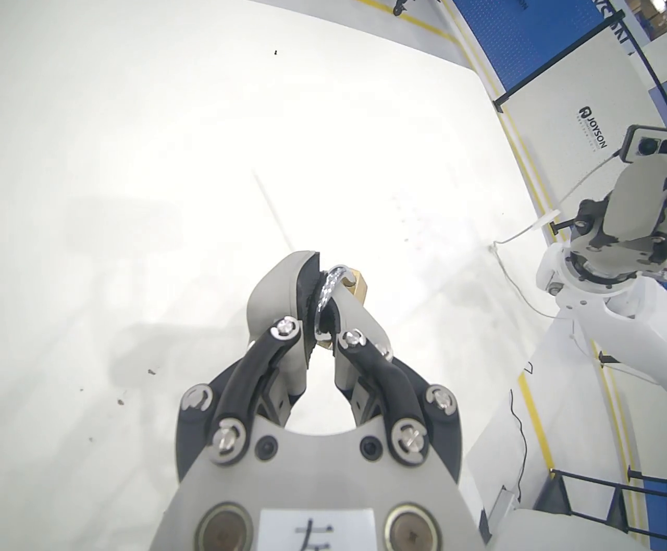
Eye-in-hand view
### what is distance of the spot at (507, 467) to the camera
No need to be exact. Reply in plain English.
From the lens, the spot at (507, 467) is about 1.4 meters away.

### what is distance of the spot at (580, 448) to the camera
No need to be exact. Reply in plain English.
From the lens, the spot at (580, 448) is about 1.9 meters away.

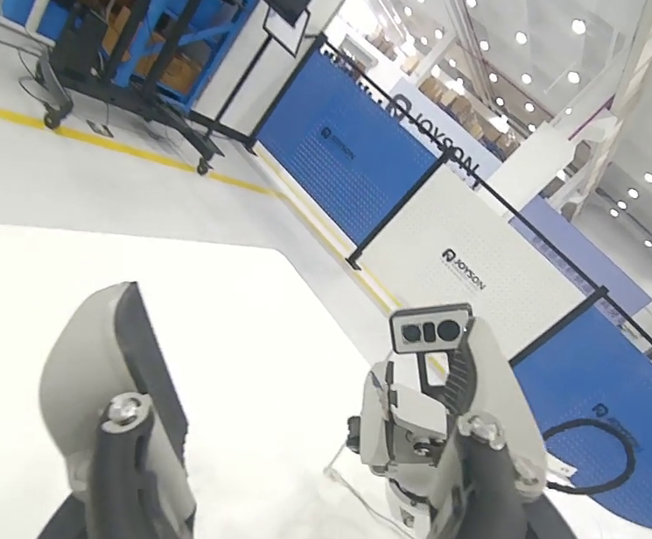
### what is distance of the spot at (378, 271) to the camera
No need to be exact. Reply in plain English.
From the lens, the spot at (378, 271) is about 3.5 meters away.

### what is distance of the spot at (12, 234) to the camera
No need to be exact. Reply in plain English.
From the lens, the spot at (12, 234) is about 0.4 meters away.

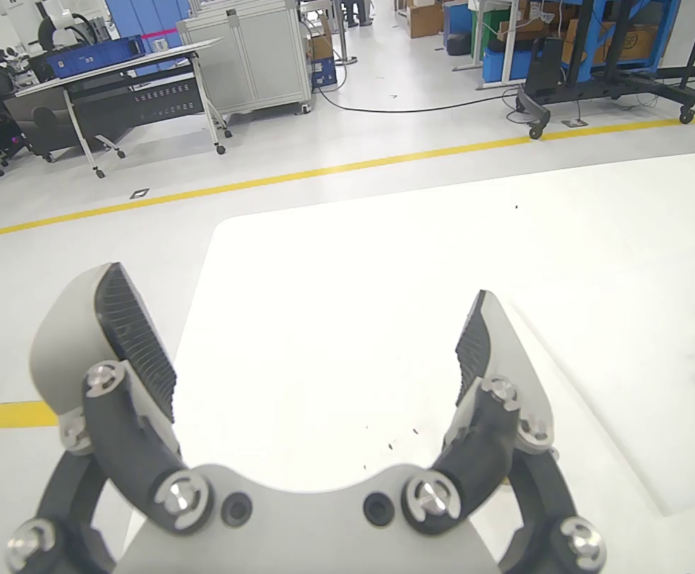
### what is distance of the spot at (337, 49) to the camera
No need to be exact. Reply in plain English.
From the lens, the spot at (337, 49) is about 4.2 meters away.

### what is distance of the spot at (636, 127) to the camera
No need to be exact. Reply in plain English.
From the lens, the spot at (636, 127) is about 2.0 meters away.

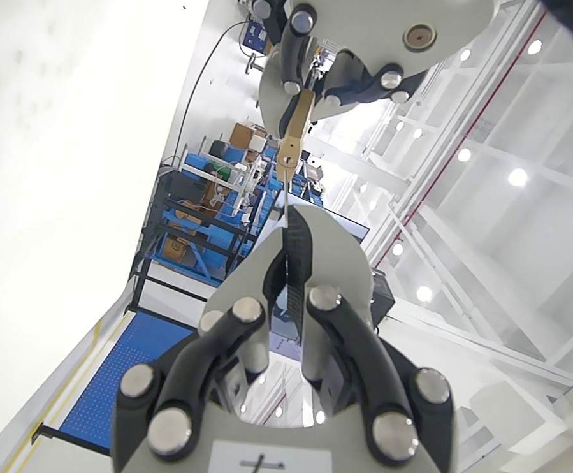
### what is distance of the spot at (65, 228) to the camera
No need to be exact. Reply in plain English.
From the lens, the spot at (65, 228) is about 0.3 meters away.

### what is distance of the spot at (220, 28) to the camera
No need to be exact. Reply in plain English.
From the lens, the spot at (220, 28) is about 2.5 meters away.

